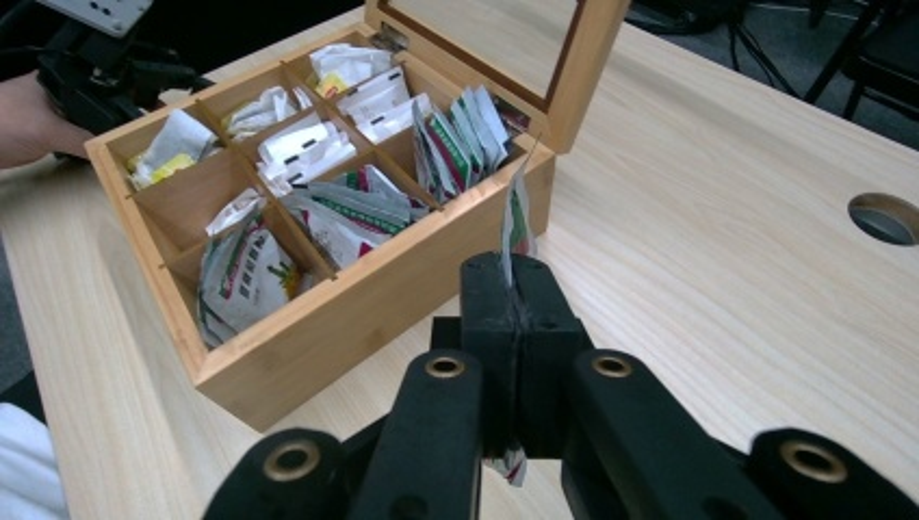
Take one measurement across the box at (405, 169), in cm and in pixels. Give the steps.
True span ≈ 26.6 cm
Opposite edges: (155, 295), (599, 73)
Apparent span = √((599 - 155)² + (295 - 73)²) = 496 px
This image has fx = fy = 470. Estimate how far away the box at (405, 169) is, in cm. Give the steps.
Depth = focal length × true span / apparent span = 470 × 26.6 / 496 = 25.2 cm
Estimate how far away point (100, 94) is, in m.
0.352
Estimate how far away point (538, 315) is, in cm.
8.1
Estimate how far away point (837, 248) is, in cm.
32.0
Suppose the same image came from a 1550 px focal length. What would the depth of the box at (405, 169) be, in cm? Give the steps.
Depth = focal length × true span / apparent span = 1550 × 26.6 / 496 = 83.1 cm
